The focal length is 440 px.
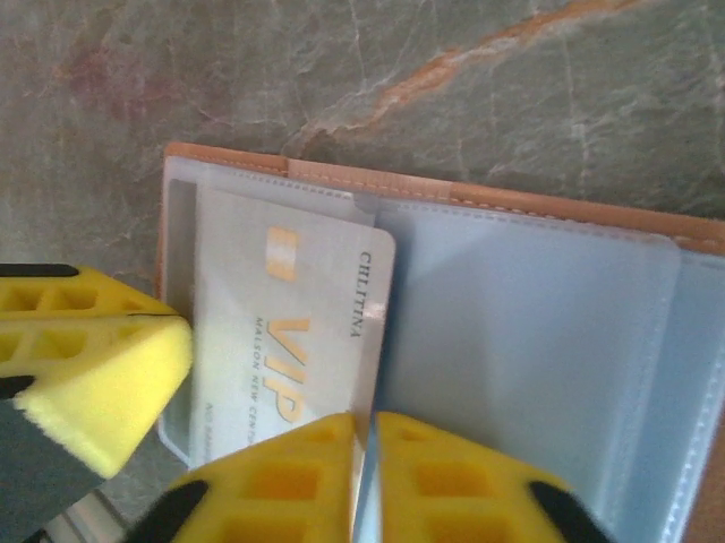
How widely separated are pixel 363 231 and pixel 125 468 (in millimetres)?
170

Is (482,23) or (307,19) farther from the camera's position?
(307,19)

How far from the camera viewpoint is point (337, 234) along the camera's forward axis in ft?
0.297

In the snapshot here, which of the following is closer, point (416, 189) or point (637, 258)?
point (637, 258)

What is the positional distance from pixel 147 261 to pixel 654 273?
0.519 feet

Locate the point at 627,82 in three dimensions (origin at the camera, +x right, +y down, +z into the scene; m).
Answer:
(0.041, -0.029, 0.069)

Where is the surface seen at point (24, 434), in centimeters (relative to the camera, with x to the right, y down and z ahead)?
(-7.3, 3.6, 9.4)

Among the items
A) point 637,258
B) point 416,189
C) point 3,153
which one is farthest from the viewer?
point 3,153

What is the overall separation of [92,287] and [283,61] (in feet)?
0.266

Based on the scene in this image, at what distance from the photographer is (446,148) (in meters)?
0.089

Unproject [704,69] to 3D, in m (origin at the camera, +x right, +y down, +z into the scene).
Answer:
(0.049, -0.029, 0.064)

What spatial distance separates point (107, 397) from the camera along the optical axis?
10.3cm

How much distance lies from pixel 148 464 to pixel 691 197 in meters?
0.193

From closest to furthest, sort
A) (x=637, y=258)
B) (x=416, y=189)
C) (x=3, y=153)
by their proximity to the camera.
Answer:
(x=637, y=258) < (x=416, y=189) < (x=3, y=153)

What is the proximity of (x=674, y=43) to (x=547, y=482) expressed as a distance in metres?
0.068

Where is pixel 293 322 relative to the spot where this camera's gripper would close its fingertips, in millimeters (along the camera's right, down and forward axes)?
(-17, -23, 6)

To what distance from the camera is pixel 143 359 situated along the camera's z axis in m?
0.109

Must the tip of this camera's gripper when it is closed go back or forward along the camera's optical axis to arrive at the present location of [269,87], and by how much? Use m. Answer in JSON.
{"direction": "forward", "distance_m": 0.026}

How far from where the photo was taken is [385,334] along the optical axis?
9.1cm

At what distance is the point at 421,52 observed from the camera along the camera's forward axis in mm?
91

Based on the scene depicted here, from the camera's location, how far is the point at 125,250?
0.174 metres

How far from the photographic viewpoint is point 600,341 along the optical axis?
0.230 feet

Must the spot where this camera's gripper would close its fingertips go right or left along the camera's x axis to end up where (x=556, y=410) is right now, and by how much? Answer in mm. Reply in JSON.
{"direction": "right", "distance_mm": 32}

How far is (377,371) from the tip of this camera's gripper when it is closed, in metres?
0.014

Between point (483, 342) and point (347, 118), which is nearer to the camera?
point (483, 342)

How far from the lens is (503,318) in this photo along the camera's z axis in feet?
0.255
